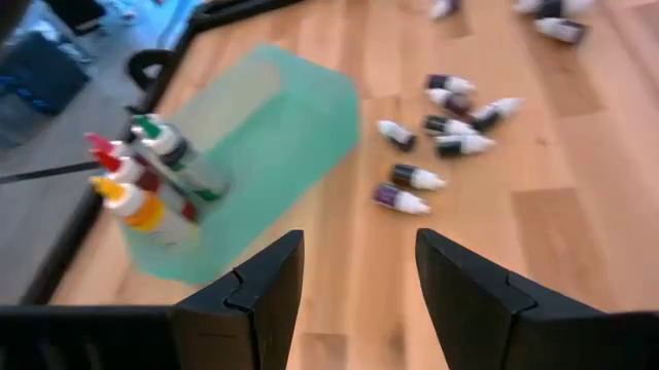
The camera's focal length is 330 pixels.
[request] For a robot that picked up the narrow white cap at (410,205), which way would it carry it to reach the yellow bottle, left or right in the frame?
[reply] left
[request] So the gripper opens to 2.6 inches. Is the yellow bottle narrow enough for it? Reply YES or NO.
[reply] YES.
